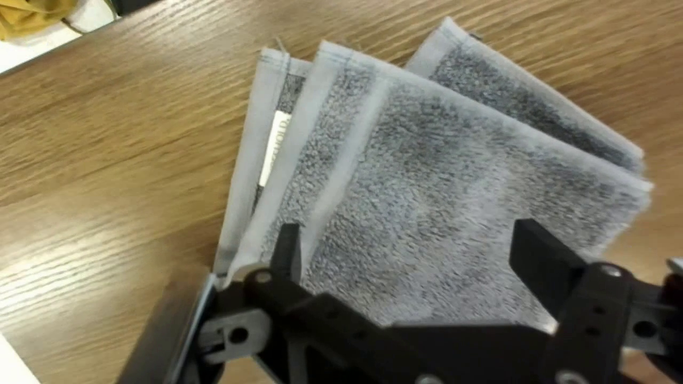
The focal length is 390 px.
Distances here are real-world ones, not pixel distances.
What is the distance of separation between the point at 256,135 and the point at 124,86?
0.230ft

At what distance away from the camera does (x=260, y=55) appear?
0.19m

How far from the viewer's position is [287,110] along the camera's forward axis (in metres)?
0.20

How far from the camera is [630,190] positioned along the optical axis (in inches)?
7.97

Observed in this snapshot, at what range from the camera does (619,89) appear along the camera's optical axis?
200 millimetres

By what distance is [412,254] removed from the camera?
0.703 feet

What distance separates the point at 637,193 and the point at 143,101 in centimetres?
25.9

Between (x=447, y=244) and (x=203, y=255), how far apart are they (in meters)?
0.14

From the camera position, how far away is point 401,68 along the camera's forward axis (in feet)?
0.64

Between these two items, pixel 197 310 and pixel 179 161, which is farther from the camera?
pixel 179 161

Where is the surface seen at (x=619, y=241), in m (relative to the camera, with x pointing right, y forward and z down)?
(0.160, 0.226, 0.028)

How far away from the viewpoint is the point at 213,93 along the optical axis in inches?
7.82

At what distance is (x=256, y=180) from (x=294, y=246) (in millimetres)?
80

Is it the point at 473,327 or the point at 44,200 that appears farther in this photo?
the point at 44,200

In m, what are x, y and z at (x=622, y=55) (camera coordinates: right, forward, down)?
(0.140, 0.195, -0.069)

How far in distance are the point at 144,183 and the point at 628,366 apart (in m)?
0.31

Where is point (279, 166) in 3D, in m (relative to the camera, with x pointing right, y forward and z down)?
(-0.032, 0.202, -0.014)

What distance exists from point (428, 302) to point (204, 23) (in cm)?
18.7

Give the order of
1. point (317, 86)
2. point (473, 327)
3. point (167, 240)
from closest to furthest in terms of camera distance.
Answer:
point (473, 327), point (317, 86), point (167, 240)

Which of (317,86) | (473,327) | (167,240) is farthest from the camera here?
(167,240)

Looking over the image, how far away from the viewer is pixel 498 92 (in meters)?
0.19

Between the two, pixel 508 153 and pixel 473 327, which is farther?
pixel 508 153

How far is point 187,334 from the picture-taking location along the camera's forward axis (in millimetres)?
89
